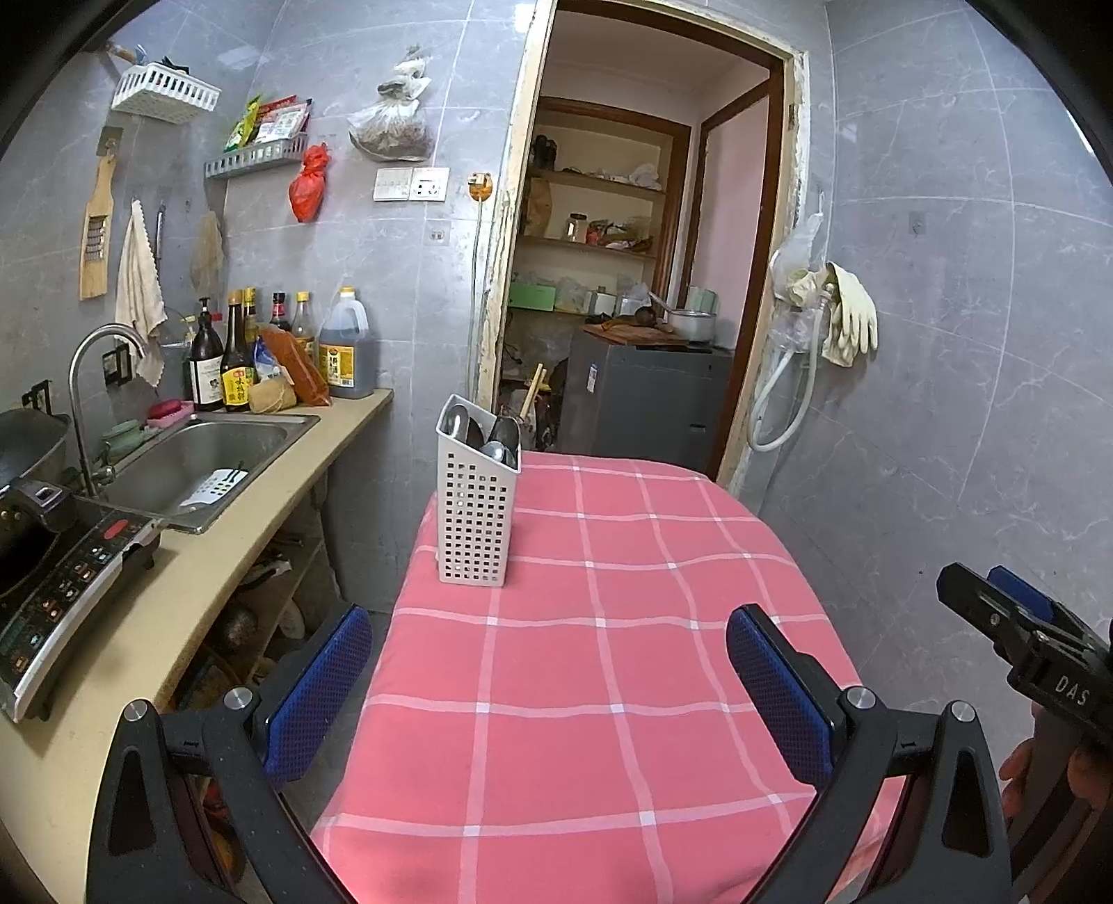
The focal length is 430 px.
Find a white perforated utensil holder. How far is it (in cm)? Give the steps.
Pixel: (477, 511)
Opposite edges: (437, 490), (515, 490)
Size in the image = 515 - 437 = 78 px
Real size ≈ 7.1 cm
Distance = focal length * real size / size in the image = 430 * 7.1 / 78 = 39.1 cm
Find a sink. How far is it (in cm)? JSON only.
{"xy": [187, 466], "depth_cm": 67.3}
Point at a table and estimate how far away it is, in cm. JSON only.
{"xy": [613, 667], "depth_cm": 34.8}
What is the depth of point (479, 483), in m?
0.382
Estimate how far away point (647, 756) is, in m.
0.260
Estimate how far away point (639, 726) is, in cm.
28.7
